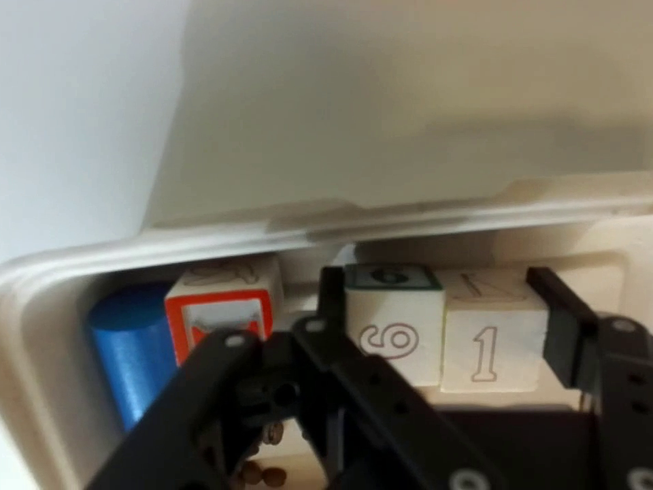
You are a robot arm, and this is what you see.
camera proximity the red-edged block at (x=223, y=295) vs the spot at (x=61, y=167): red-edged block at (x=223, y=295)
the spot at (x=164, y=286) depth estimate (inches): 6.5
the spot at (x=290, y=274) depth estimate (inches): 6.9
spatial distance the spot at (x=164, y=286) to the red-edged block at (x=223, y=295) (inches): 1.4
